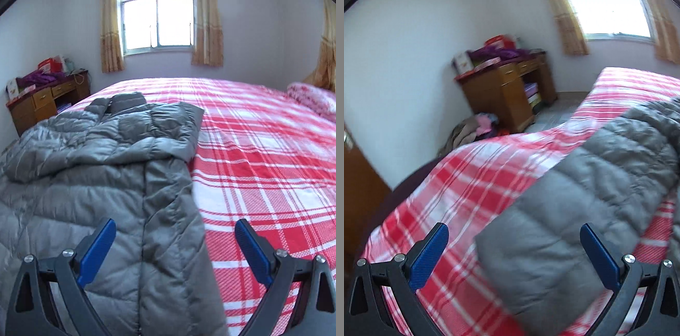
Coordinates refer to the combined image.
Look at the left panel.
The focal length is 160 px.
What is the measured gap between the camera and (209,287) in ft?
0.295

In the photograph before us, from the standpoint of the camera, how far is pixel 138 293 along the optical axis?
9.5cm

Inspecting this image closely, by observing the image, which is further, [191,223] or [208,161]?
[208,161]

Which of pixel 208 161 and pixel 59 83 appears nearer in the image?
pixel 208 161

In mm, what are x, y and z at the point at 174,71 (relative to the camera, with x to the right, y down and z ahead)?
(69, -1271, 1821)

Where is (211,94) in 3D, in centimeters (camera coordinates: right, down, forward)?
(18.3, -31.9, 61.7)

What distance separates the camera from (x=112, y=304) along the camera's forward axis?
0.084 m

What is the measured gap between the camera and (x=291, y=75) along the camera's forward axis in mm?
1440

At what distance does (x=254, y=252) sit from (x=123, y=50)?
7.864 ft

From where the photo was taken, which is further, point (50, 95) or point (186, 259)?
point (50, 95)

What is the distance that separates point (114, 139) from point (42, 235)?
18.6 cm

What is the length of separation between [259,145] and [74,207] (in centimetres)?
33.6

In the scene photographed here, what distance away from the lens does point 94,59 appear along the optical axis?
1.718m

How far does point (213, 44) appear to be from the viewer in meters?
1.431

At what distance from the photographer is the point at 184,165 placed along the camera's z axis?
7.86 inches

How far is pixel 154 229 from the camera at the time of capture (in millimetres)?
137

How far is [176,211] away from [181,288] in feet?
0.231
